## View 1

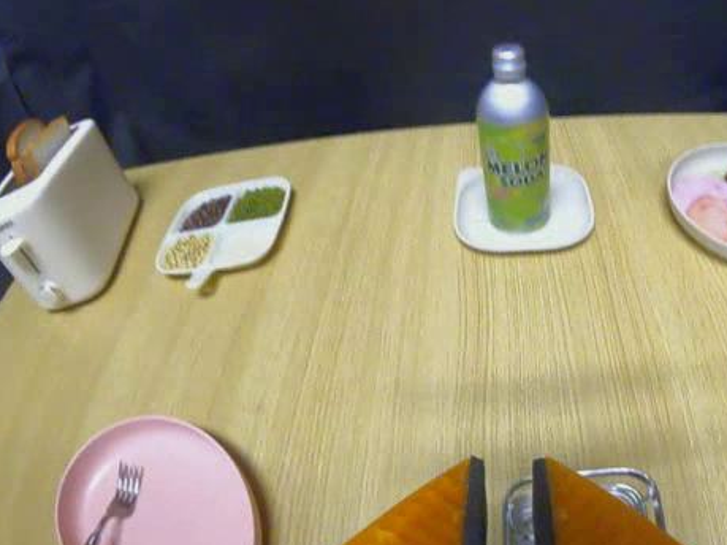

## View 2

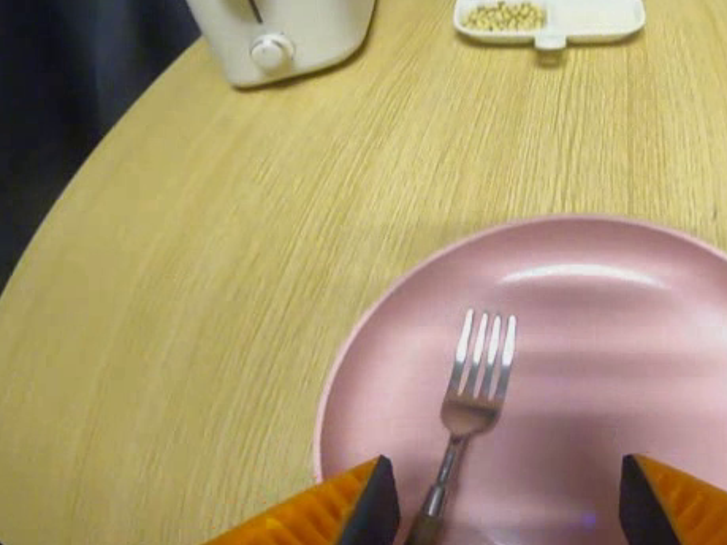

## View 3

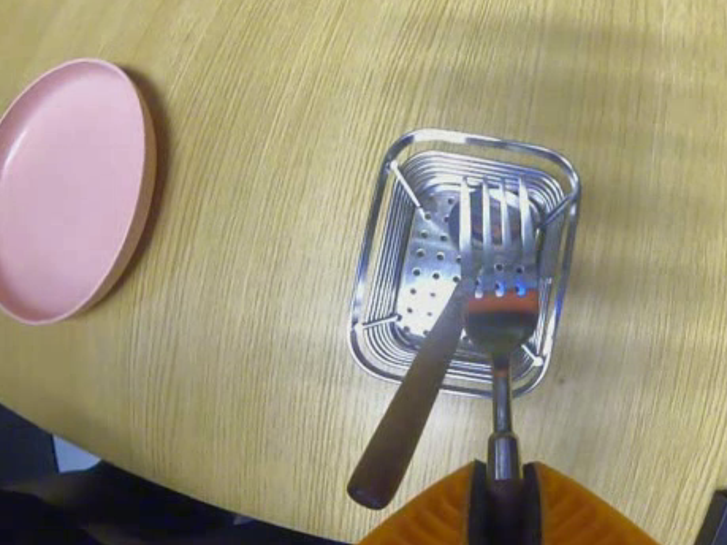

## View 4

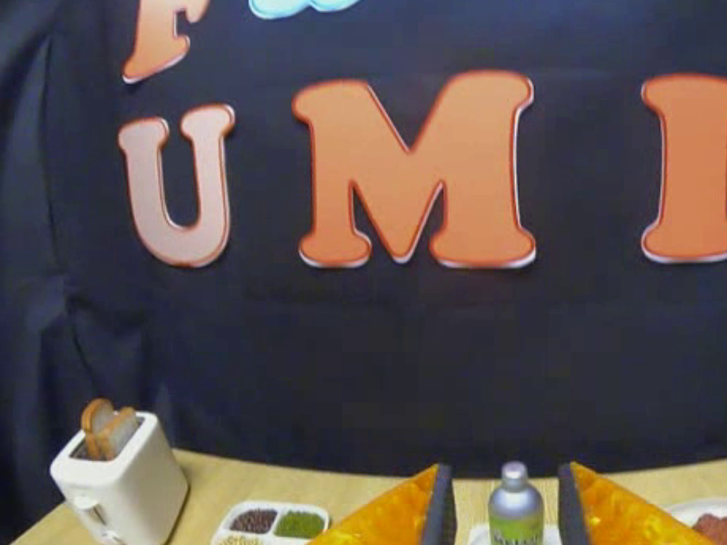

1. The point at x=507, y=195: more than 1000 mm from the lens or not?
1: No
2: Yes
1
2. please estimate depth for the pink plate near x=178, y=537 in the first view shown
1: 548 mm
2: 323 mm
2
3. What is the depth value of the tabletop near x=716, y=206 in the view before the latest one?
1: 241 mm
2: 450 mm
1
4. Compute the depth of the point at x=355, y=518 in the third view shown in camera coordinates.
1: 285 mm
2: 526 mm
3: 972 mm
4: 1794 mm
1
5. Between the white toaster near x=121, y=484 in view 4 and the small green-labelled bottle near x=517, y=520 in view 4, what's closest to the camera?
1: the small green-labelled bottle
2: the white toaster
1
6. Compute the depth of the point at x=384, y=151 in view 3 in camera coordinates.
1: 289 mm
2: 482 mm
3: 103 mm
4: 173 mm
1
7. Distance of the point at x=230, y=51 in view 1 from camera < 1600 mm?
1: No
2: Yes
2
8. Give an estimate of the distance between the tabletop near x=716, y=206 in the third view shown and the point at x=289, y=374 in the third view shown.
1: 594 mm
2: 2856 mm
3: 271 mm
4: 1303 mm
3
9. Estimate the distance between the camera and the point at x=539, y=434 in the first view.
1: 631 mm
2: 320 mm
2
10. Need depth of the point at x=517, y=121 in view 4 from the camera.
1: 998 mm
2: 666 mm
2
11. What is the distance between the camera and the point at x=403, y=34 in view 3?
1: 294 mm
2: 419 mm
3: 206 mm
1
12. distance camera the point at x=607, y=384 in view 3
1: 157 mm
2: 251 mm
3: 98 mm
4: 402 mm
2
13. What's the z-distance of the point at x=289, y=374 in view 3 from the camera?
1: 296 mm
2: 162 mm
1
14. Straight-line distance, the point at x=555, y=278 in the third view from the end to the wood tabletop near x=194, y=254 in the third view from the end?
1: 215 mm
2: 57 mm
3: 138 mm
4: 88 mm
1
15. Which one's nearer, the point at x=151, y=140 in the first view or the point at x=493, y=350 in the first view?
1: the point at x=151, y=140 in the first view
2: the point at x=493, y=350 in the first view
2
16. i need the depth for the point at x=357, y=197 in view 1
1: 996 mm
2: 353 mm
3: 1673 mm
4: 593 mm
4
